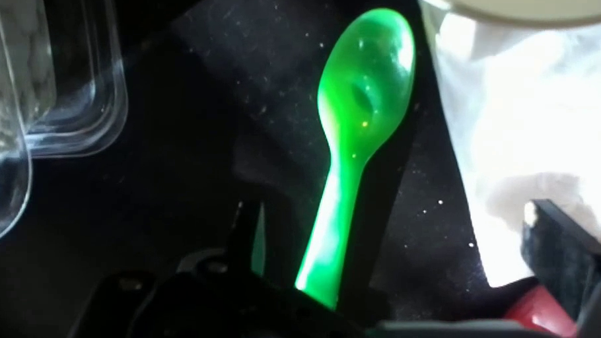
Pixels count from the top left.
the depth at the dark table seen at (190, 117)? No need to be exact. The camera is 0.20 m from the dark table seen at (190, 117).
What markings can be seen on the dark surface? It has small pale specks scattered over it.
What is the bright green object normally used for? Eating or scooping food
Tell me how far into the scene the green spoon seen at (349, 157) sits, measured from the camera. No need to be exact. Roughly 0.18 m.
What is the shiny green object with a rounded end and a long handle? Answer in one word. Spoon
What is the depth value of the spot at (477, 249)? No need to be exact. 0.21 m from the camera.
